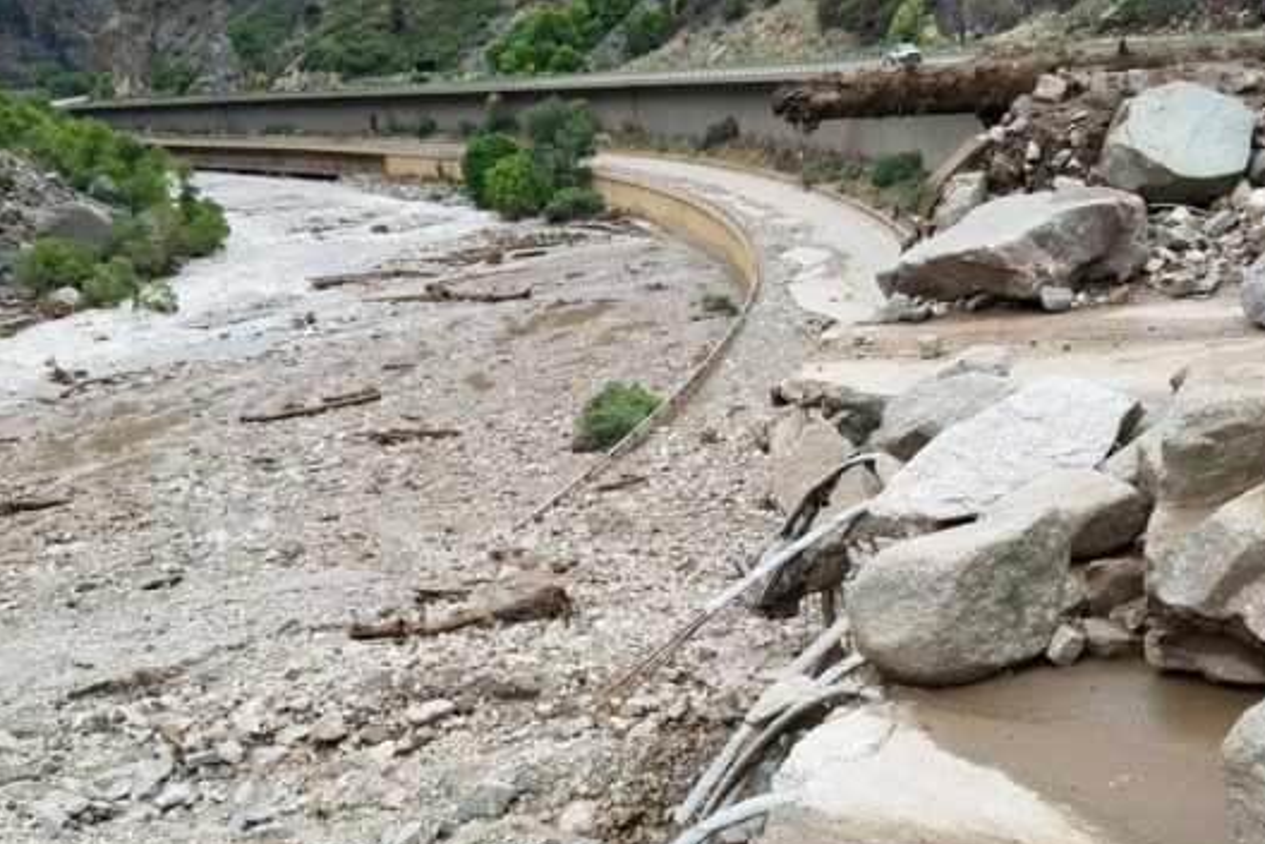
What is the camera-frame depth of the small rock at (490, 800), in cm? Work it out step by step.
Opposite edges: (457, 803), (518, 795)
Physical size parallel to the image plane ≈ 32.9 cm
Size in the image = √((518 − 457)² + (803 − 795)²) = 62 px
Focal length ≈ 1200 px
Depth = focal length × physical size / size in the image = 1200 × 32.9 / 62 = 636.8 cm
